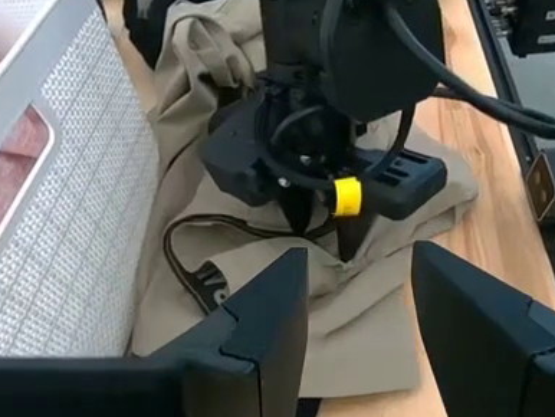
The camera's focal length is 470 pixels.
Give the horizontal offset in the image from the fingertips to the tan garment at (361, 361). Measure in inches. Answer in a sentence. It comes to 0.9 in to the right.
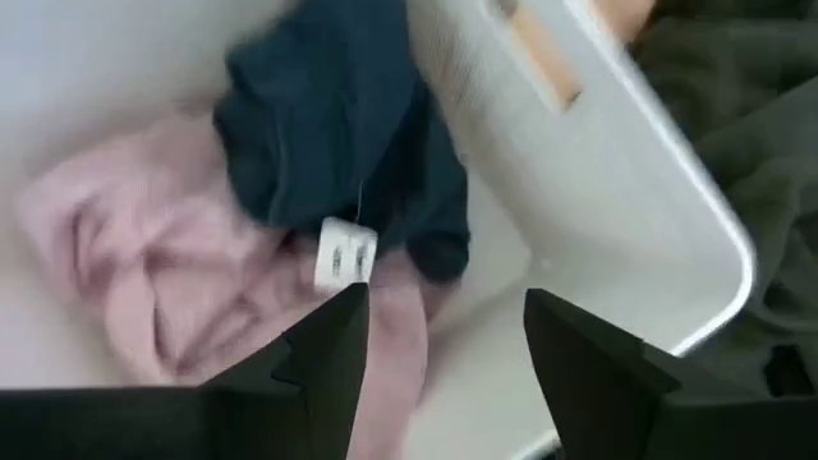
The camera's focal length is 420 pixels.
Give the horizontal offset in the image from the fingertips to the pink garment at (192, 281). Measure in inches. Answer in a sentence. It comes to 5.6 in to the left.
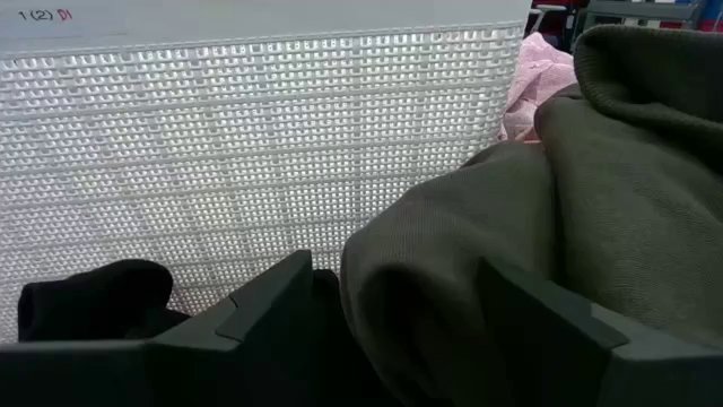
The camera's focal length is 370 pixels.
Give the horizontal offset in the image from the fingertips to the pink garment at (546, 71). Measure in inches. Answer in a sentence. It comes to 7.8 in to the right.
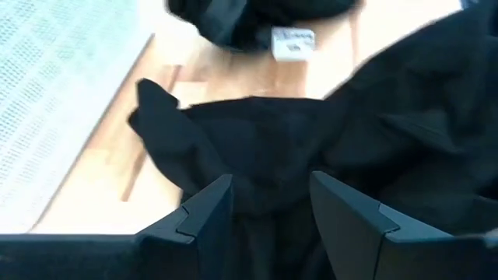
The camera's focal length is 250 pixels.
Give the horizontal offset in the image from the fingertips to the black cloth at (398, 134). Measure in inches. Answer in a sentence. It comes to 3.5 in to the right.
